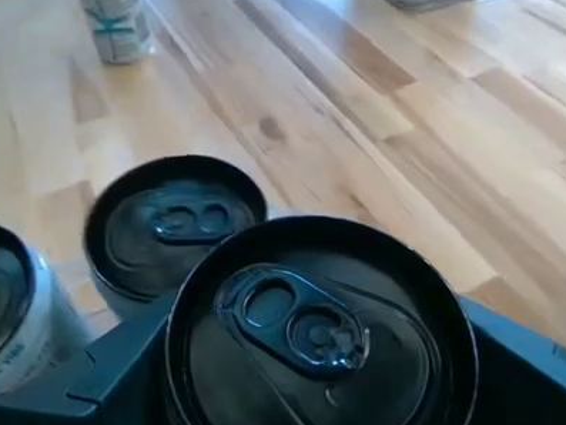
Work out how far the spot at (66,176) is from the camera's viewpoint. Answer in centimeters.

35

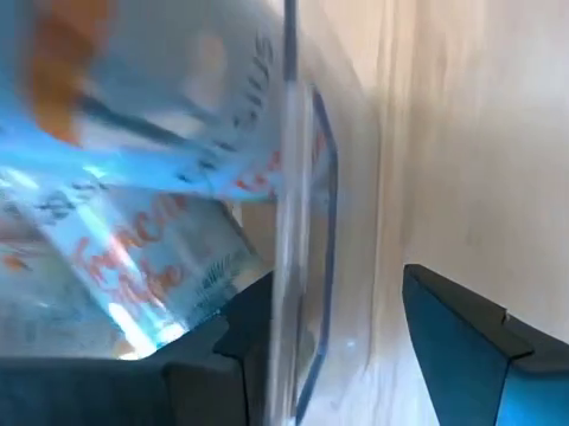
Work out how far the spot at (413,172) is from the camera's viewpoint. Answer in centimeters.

16

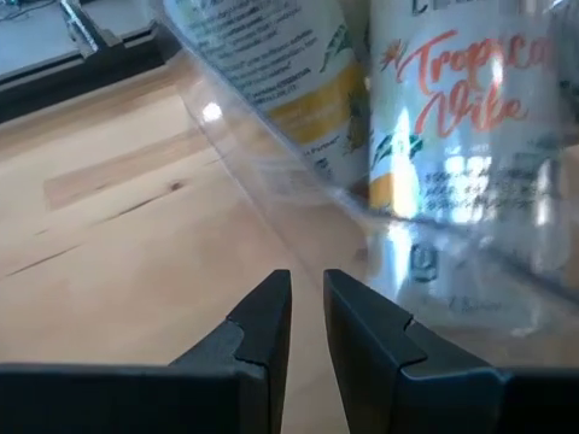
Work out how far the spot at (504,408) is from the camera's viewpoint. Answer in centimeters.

4

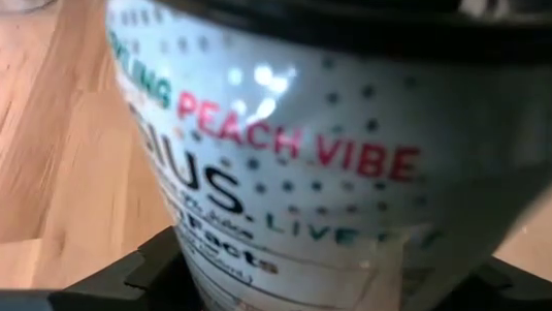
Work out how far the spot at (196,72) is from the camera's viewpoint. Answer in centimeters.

4

